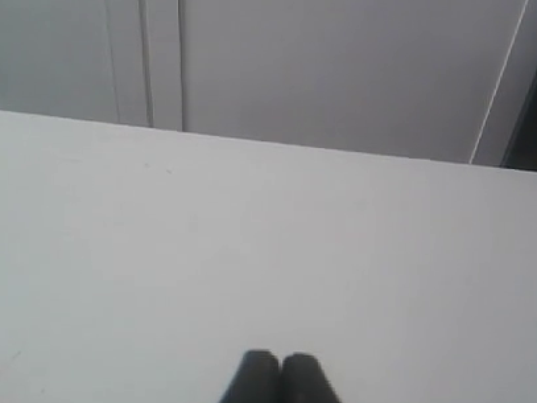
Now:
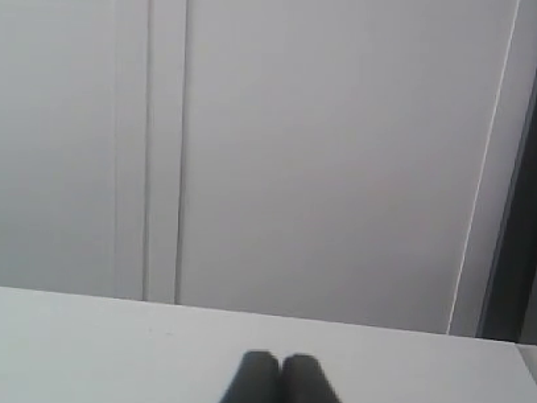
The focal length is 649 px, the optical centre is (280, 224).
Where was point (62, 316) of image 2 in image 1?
[40, 149]
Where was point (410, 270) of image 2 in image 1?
[444, 73]
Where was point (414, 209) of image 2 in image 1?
out of view
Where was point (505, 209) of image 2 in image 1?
out of view
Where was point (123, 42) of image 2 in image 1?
out of view
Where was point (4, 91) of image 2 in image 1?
out of view
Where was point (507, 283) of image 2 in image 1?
out of view
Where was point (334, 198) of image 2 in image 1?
out of view
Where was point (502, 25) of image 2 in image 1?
out of view
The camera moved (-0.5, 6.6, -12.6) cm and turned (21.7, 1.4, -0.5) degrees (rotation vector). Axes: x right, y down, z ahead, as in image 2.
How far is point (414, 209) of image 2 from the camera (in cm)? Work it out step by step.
Same point in image 1: out of view, so can't triangulate
Depth ≈ 97.3 cm
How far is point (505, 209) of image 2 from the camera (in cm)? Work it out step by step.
Same point in image 1: out of view, so can't triangulate
Depth ≈ 95.4 cm
